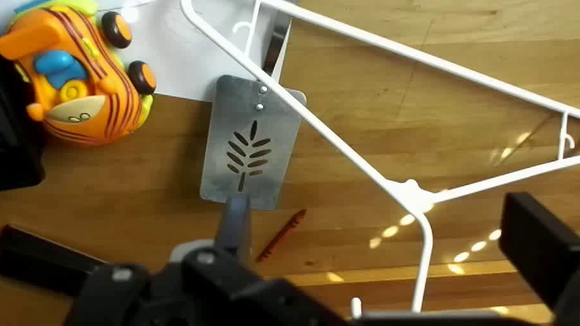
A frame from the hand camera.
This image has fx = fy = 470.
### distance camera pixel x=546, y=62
Approximately 42.2 centimetres

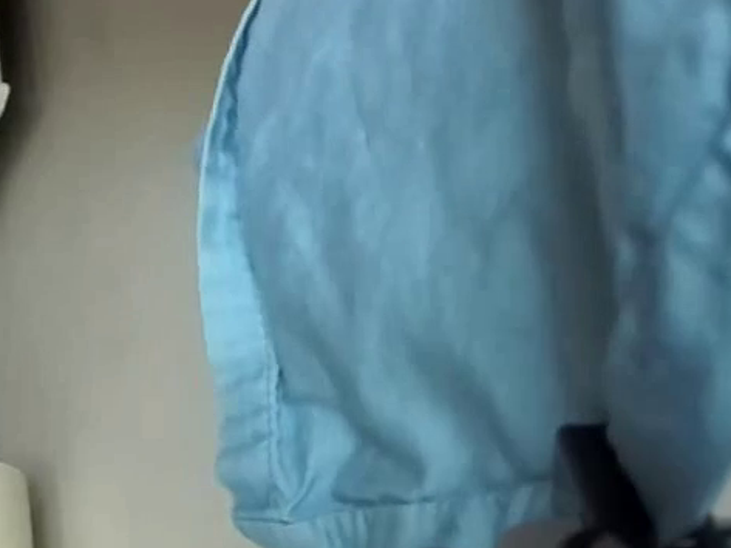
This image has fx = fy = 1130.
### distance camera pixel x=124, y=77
Approximately 102.9 centimetres

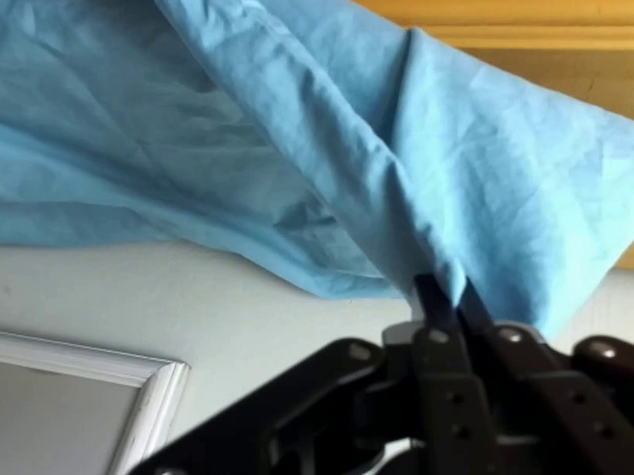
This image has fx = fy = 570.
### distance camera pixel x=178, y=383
Approximately 48.1 centimetres

